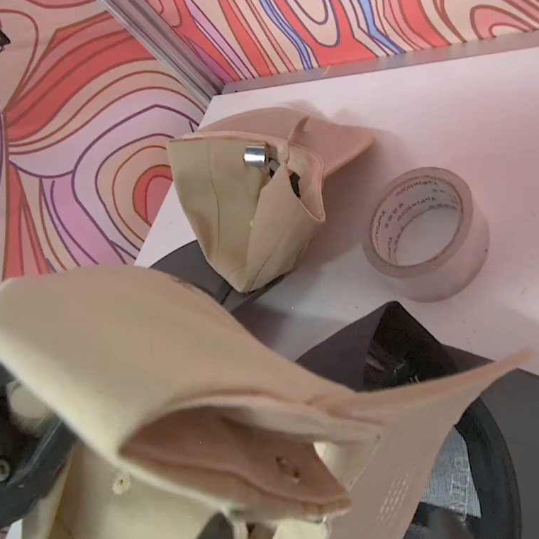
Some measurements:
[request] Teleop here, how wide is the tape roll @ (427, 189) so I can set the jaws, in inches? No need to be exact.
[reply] 4 in
